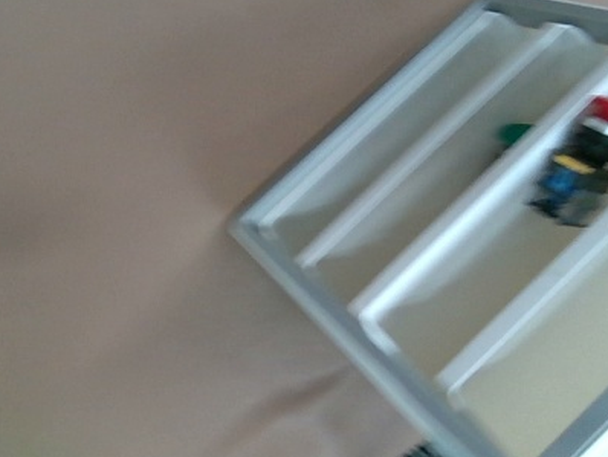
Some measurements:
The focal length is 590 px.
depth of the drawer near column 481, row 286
0.374 meters
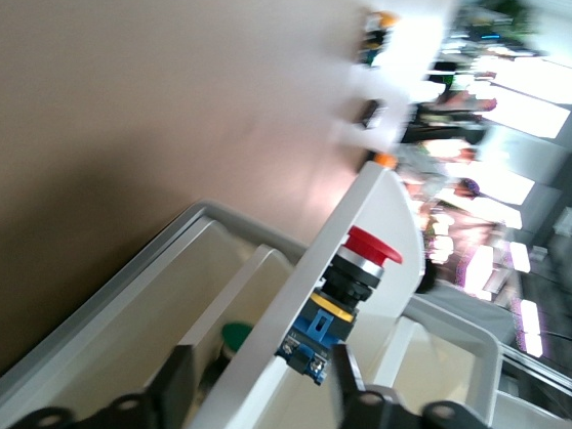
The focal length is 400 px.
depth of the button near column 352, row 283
0.198 meters
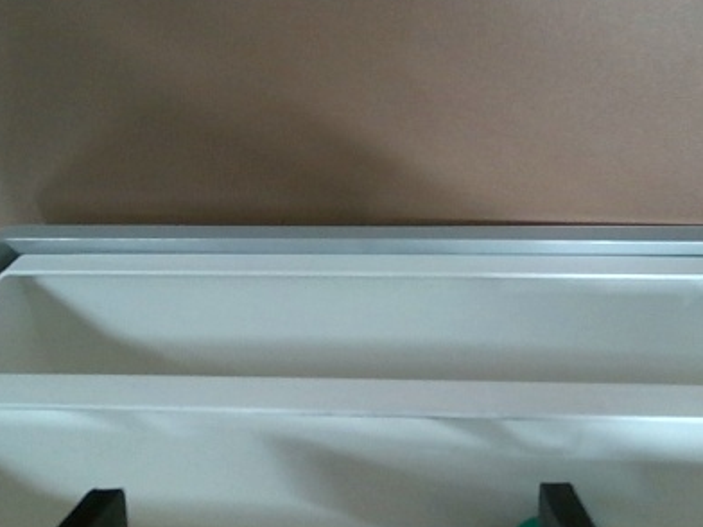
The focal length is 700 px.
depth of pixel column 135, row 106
0.235 meters
